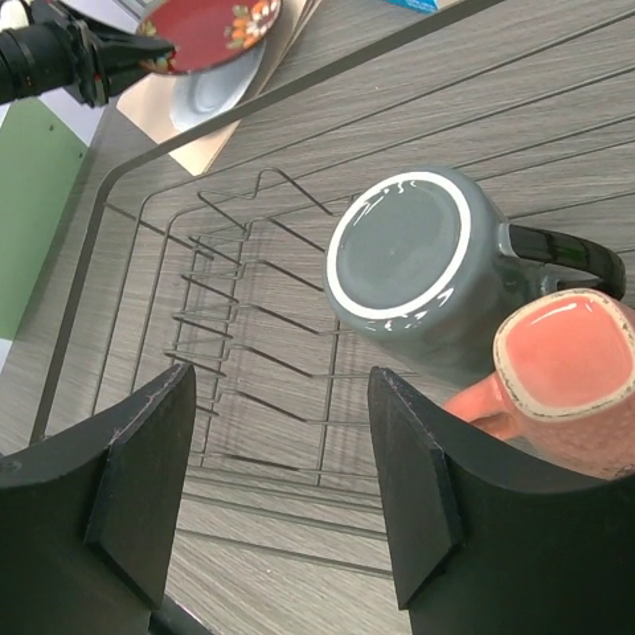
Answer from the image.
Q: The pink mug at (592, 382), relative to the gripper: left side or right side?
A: Hmm, right.
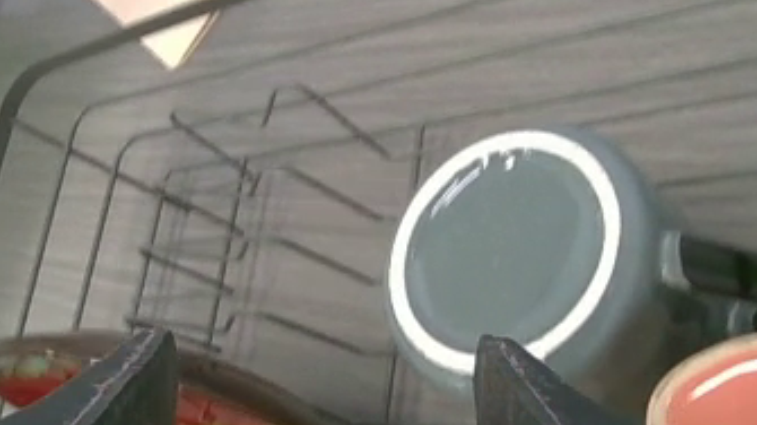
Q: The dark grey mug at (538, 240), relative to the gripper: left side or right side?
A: Hmm, right.
